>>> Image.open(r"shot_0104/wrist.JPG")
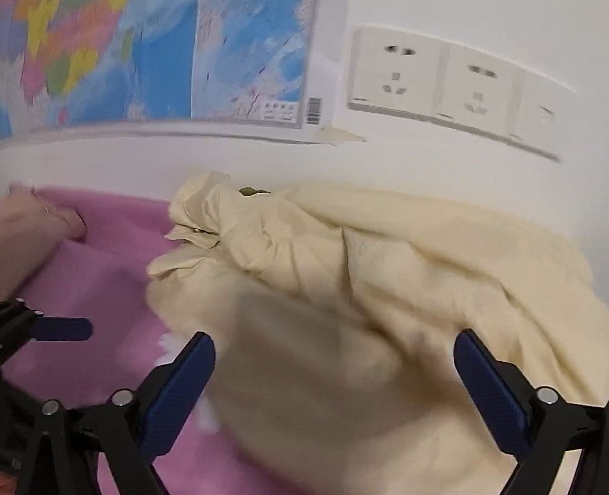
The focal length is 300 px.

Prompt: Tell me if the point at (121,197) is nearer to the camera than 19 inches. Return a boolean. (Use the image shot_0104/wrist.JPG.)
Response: True

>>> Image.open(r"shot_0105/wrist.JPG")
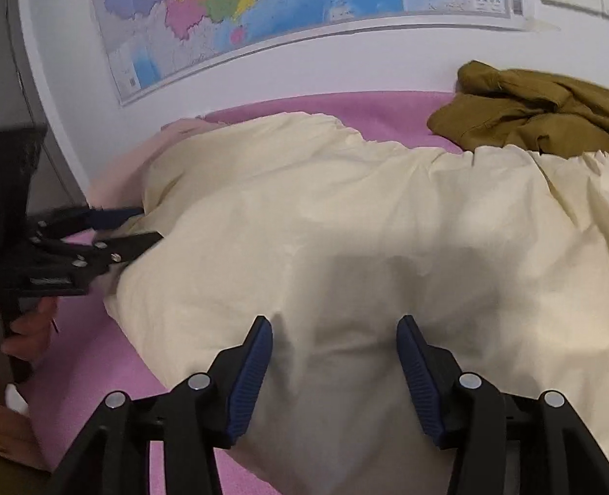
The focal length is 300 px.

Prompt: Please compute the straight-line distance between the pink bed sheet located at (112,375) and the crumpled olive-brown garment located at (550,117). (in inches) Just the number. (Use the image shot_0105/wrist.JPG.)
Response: 16.9

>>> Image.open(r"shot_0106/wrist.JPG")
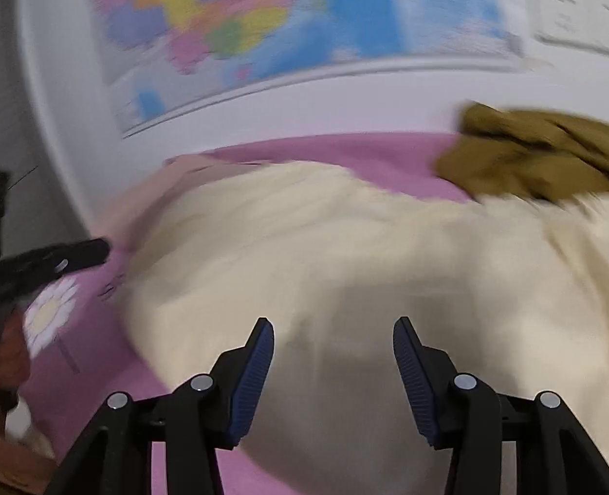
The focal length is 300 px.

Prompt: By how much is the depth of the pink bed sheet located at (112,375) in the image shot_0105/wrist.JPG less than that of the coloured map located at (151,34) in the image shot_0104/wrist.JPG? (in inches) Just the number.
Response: 2.8

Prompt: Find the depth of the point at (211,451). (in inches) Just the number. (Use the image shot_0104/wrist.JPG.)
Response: 7.5

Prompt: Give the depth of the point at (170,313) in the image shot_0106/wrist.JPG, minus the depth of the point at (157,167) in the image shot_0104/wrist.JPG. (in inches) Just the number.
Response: -5.1

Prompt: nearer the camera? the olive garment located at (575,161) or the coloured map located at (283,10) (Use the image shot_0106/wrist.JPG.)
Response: olive garment

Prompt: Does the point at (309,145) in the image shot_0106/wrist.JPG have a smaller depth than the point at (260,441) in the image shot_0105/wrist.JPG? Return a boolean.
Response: False

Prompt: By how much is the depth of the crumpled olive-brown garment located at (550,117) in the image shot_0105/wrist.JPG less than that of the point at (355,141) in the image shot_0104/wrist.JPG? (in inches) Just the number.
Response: 4.8

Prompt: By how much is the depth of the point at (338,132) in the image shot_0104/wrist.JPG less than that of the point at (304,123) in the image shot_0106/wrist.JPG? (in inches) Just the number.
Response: 5.9

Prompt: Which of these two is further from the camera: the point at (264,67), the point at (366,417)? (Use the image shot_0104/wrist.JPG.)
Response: point at (264,67)

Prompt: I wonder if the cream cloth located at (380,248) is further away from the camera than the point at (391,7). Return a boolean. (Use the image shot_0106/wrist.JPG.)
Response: False

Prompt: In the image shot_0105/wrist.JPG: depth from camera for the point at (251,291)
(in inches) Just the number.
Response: 5.8

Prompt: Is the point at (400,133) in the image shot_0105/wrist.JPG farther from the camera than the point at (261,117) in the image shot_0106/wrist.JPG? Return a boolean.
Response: False

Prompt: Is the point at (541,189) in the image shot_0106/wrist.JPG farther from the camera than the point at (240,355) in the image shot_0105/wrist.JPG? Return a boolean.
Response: True

